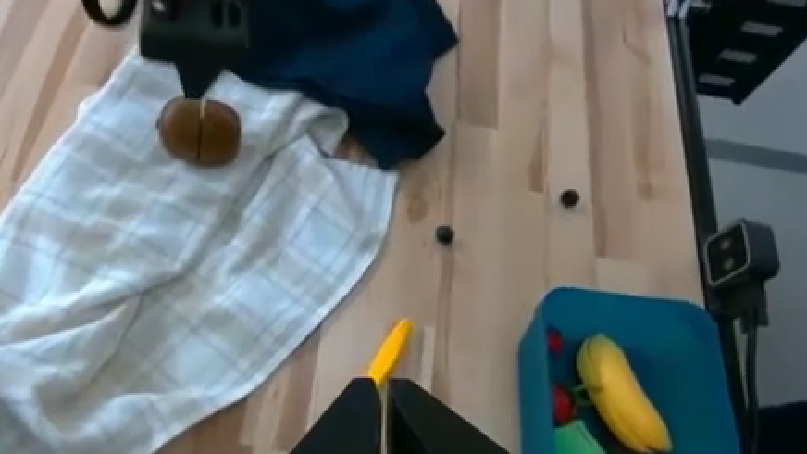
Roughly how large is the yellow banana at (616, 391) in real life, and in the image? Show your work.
Actual size ≈ 9.1 cm
Endpoints: (586, 339), (651, 453)
Size in the image = sqrt((651 - 586)^2 + (453 - 339)^2) = 131 px
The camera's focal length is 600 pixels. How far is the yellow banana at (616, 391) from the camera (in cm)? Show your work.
Depth = focal length * actual size / size in the image = 600 * 9.1 / 131 = 41.7 cm
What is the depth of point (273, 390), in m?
0.441
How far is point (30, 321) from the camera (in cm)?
41.0
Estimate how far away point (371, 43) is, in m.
0.549
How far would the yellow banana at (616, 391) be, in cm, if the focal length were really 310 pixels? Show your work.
Depth = focal length * actual size / size in the image = 310 * 9.1 / 131 = 21.5 cm
